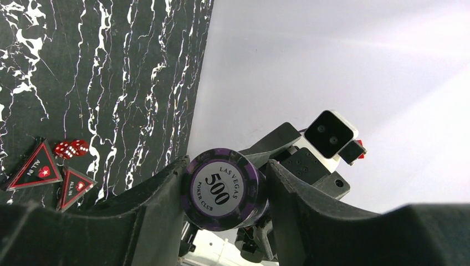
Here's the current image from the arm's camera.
Ignoring left-right and up-down, how far ahead of the fingers along the tool axis is the red triangle seen at (38, 173)?
(1) 34 mm
(2) 71 mm
Answer: (2) 71 mm
How far must I translate sideways so my jaws align with the red triangle seen at (38, 173)?
(1) left: 239 mm
(2) right: 239 mm
Answer: (1) left: 239 mm
